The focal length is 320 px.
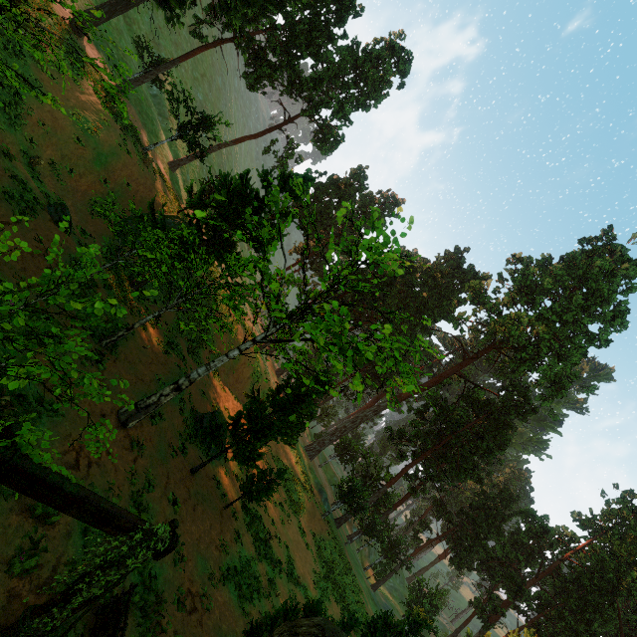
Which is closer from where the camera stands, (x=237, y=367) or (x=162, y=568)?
(x=162, y=568)

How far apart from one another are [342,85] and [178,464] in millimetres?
38924

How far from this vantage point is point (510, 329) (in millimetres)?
36531

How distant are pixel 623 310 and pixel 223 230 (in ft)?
158

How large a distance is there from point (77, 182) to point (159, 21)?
42143mm

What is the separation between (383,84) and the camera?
37.7m

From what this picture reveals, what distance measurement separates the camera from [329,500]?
44281 mm

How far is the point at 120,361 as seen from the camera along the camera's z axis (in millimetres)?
14727

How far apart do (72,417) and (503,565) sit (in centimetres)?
5675

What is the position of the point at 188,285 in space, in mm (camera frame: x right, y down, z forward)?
(-6292, -1615, 15430)

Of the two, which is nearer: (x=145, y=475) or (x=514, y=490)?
(x=145, y=475)

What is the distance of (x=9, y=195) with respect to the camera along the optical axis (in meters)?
13.2

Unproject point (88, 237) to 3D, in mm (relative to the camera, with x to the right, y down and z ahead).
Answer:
(-14017, -4935, 19375)

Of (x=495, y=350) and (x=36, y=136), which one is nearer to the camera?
(x=36, y=136)

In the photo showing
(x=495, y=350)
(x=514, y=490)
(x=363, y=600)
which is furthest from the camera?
(x=514, y=490)

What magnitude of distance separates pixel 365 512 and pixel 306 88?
44030 mm

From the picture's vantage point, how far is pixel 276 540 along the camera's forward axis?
19.6m

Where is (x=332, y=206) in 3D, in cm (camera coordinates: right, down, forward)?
(196, -1524, 4334)

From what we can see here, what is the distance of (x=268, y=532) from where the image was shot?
20328 mm

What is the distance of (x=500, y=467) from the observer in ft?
216

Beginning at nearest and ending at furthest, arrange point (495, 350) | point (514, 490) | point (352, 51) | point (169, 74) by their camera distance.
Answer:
point (169, 74) < point (352, 51) < point (495, 350) < point (514, 490)

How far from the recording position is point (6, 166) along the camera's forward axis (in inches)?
536

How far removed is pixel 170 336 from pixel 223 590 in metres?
14.8
